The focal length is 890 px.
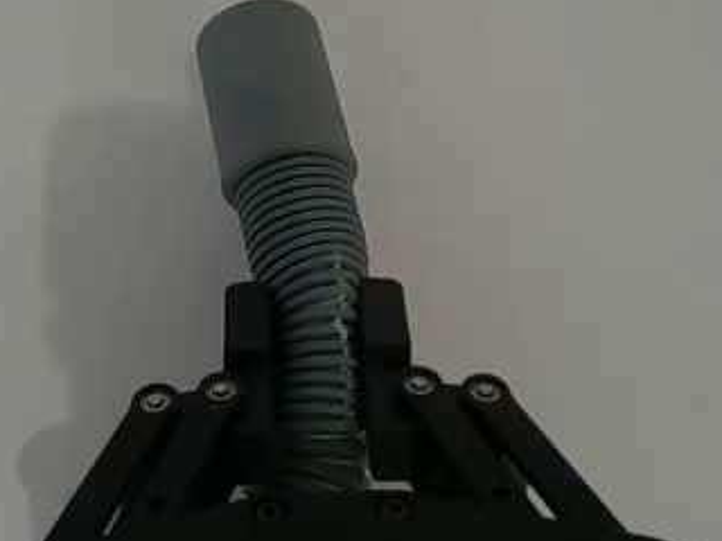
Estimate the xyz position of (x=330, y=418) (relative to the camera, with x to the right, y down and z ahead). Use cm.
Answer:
(-0.6, 2.6, 15.9)

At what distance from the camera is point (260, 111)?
0.598 feet

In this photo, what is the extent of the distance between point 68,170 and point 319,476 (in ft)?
0.293

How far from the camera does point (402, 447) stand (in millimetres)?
157

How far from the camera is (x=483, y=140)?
0.208 m

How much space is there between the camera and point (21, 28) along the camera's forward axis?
207 millimetres

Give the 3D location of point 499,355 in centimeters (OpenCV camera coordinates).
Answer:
(2.9, 1.7, 19.1)

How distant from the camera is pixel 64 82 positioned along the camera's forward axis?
20.2cm

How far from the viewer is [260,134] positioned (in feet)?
0.593

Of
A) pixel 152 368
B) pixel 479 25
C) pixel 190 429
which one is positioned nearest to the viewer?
pixel 190 429

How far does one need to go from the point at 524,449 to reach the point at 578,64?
10.8cm

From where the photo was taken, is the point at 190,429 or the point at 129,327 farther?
the point at 129,327

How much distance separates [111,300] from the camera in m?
0.183

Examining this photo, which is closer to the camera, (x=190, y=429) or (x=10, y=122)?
(x=190, y=429)

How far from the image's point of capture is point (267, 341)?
0.163 metres

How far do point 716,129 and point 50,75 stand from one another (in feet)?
0.522

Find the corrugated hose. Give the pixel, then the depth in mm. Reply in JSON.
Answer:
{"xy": [319, 246], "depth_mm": 173}

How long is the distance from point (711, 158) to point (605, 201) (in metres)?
0.030
